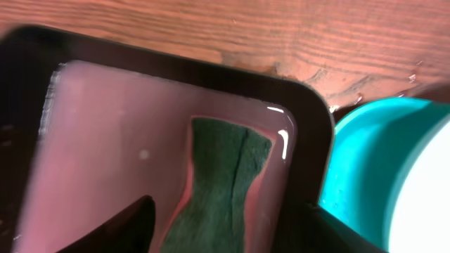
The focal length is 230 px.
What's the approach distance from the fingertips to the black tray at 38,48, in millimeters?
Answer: 74 millimeters.
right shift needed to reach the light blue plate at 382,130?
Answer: Yes.
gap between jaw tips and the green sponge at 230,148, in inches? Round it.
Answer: 2 inches.
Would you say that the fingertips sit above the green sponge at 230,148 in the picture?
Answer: No.
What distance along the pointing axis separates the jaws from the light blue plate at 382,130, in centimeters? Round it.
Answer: 6 centimeters.
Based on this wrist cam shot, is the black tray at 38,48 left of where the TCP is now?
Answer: Yes.
